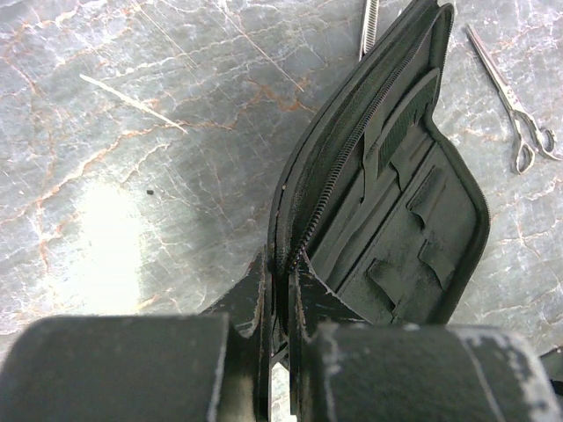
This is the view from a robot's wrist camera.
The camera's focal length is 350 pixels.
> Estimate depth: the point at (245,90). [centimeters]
around 23.9cm
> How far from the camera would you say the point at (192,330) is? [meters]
around 0.034m
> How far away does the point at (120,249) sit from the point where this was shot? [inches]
around 8.9in
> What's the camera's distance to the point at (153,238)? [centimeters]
around 23.2cm
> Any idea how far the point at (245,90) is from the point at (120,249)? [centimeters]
around 13.6cm
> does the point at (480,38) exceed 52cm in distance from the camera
no
